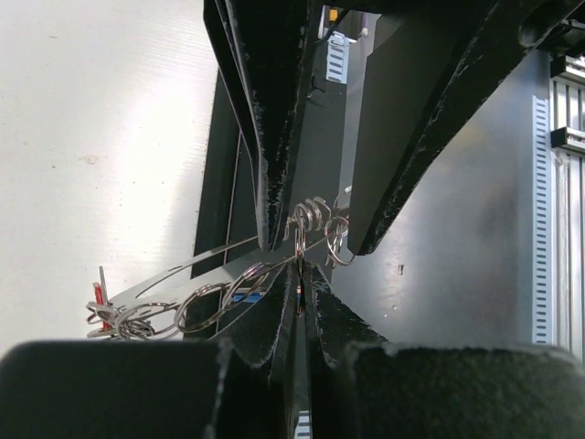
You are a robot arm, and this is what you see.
Along the viewing direction, how far away is pixel (228, 134) in meters? Round it. Number only.
0.46
I'd like the distance from the camera to pixel (70, 312). Measure in meters. Round it. Number only.
0.39
Along the viewing direction, how far away is pixel (55, 184) in meters? Round it. Number only.
0.40
How far is pixel (403, 22) from me, looking through this camera in meters? Round it. Number only.
0.09
For this image, determine the depth of pixel (49, 31). Measure in meters. Round it. Number only.
0.42
Next, the distance between pixel (55, 184) and pixel (49, 31). Measure in meters. Round it. Number only.
0.16
Find the depth of pixel (32, 333). Measure in meters. Round it. Number only.
0.38
From the viewpoint of this shot, is pixel (1, 34) under 0.7 m away?
Yes
